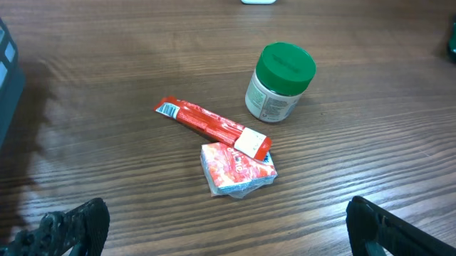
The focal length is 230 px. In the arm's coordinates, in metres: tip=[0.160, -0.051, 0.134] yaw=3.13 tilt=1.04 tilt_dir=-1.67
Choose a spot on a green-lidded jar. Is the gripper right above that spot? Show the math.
Green-lidded jar: at (283, 73)
Going straight down, the gripper lands at: (201, 248)
Gap right in the picture: about 0.071 m
Gap up in the picture: about 0.165 m
Picture right, in the arm's axes = (cos(yaw), sin(yaw)) = (cos(3.13), sin(3.13)) = (-1.000, 0.012)
Picture up, in the arm's axes = (-sin(yaw), cos(yaw)) = (-0.012, -1.000)
Move = gap right * picture right + gap up * picture up = 0.071 * (-1.000, 0.012) + 0.165 * (-0.012, -1.000) = (-0.073, -0.164) m
Target = tip + move = (0.160, -0.051) + (-0.073, -0.164) = (0.087, -0.215) m
Distance to move = sqrt((-0.073)^2 + (-0.164)^2) = 0.180 m
Lined up (within 0.02 m)? 0.180 >= 0.02, so no
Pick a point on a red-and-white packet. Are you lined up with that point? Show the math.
Red-and-white packet: at (239, 137)
Going straight down, the gripper lands at: (201, 248)
Gap right in the picture: about 0.031 m
Gap up in the picture: about 0.105 m
Picture right, in the arm's axes = (cos(yaw), sin(yaw)) = (cos(3.13), sin(3.13)) = (-1.000, 0.012)
Picture up, in the arm's axes = (-sin(yaw), cos(yaw)) = (-0.012, -1.000)
Move = gap right * picture right + gap up * picture up = 0.031 * (-1.000, 0.012) + 0.105 * (-0.012, -1.000) = (-0.032, -0.105) m
Target = tip + move = (0.160, -0.051) + (-0.032, -0.105) = (0.128, -0.156) m
Distance to move = sqrt((-0.032)^2 + (-0.105)^2) = 0.110 m
Lined up (within 0.02 m)? 0.110 >= 0.02, so no
